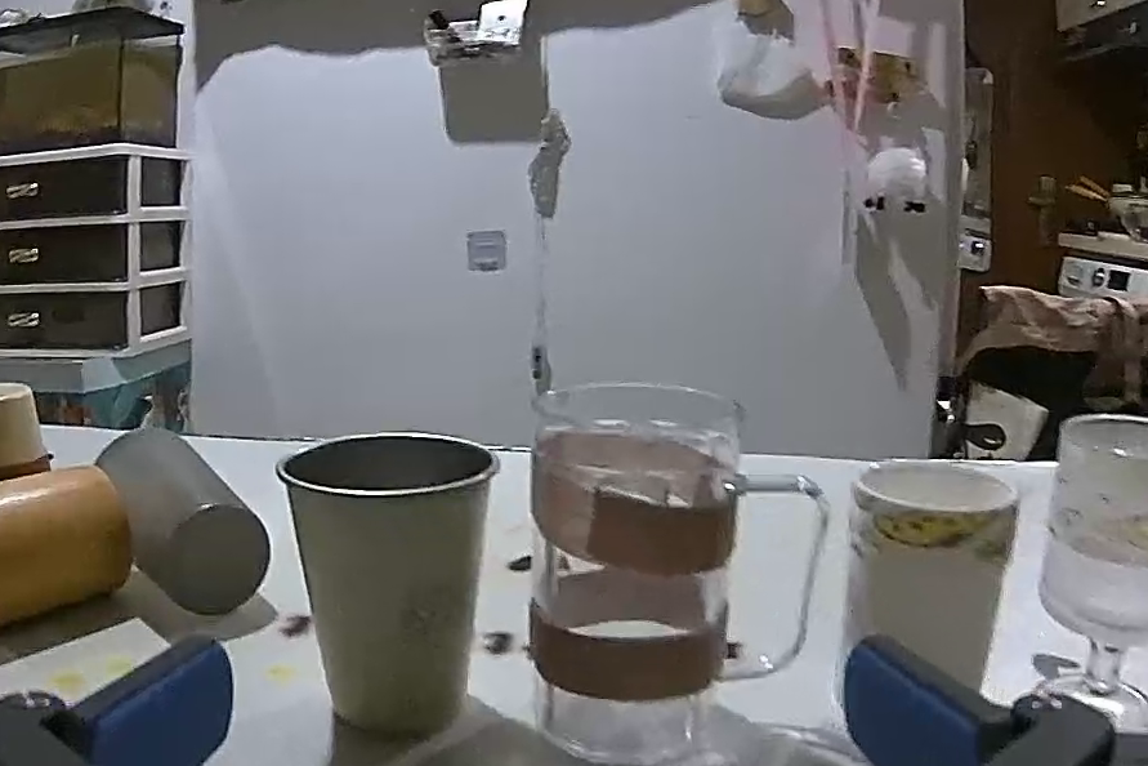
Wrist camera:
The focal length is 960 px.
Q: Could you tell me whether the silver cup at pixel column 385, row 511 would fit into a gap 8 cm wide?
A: yes
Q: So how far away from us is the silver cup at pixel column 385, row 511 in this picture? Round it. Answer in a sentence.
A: The silver cup at pixel column 385, row 511 sits about 31 cm away.
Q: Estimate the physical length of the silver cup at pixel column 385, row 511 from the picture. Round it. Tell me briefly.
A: Around 11 cm long.
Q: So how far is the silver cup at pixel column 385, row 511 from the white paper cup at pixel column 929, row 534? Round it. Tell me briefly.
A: approx 18 cm
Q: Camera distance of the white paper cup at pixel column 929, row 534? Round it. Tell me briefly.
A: Looks like 30 cm.
